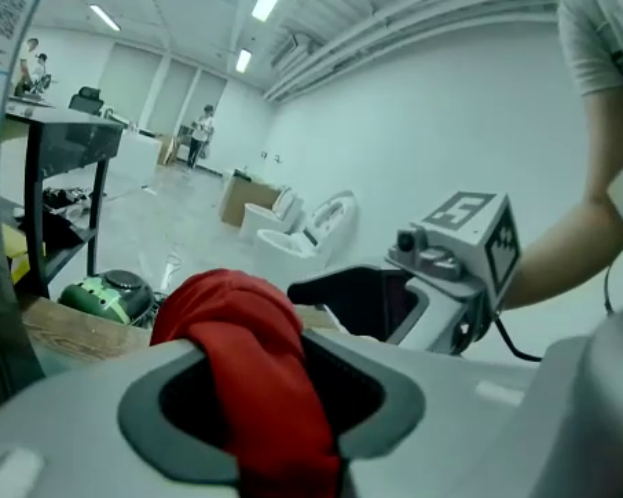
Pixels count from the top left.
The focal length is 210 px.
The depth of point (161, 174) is 2.78m.
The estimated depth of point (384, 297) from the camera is 0.20m.
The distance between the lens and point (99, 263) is 0.83m.
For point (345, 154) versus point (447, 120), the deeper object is point (345, 154).
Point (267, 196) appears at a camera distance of 2.44m.
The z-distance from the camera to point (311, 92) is 3.04m.
